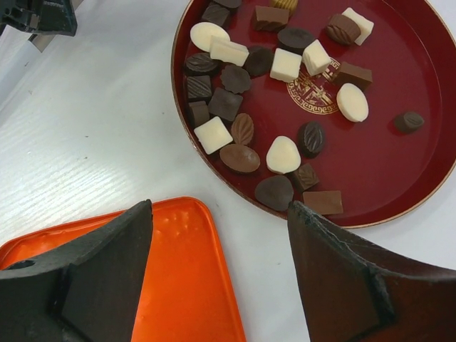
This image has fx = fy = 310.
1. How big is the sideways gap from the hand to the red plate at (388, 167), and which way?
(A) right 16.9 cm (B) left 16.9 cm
(A)
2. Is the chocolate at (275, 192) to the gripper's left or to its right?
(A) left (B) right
(B)
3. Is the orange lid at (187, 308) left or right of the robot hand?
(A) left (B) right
(A)
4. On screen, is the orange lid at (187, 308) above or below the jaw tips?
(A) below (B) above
(A)
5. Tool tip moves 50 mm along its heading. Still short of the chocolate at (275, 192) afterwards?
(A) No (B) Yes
(B)
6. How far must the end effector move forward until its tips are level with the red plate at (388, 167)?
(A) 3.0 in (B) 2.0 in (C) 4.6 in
(C)
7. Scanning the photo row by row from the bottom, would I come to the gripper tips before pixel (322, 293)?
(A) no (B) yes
(A)
